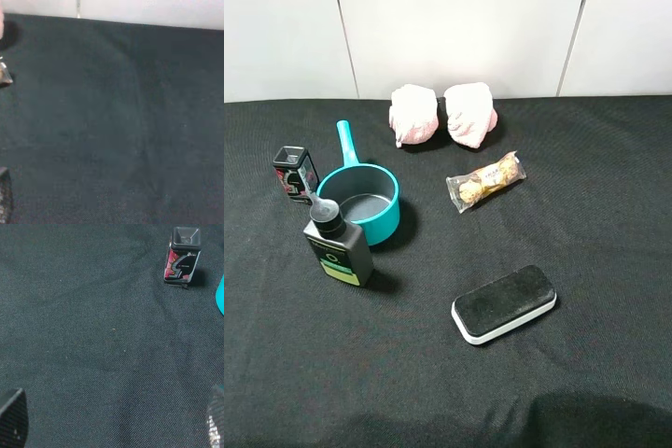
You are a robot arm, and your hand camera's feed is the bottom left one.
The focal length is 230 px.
Before approaching the tin @ <182, 256>, the arm must first move 11.2 cm right and 5.2 cm up.
Measured along the approach axis, the fingertips are short of the tin @ <182, 256> by 25.2 cm.
